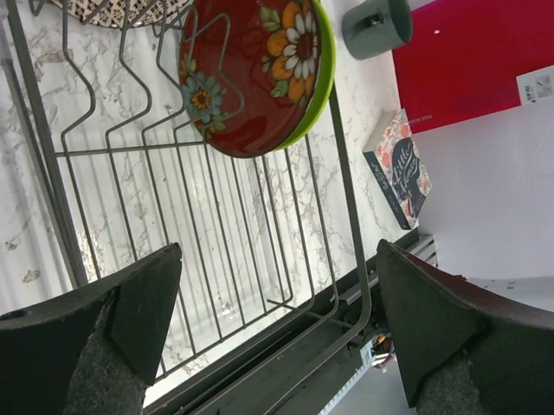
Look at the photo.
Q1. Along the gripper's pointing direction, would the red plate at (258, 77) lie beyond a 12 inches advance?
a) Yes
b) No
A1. b)

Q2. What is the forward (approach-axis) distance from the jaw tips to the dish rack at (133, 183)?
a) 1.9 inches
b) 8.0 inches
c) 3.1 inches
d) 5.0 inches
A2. d)

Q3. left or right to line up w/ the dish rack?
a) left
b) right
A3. a)

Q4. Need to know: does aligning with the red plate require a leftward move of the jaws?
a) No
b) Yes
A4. b)

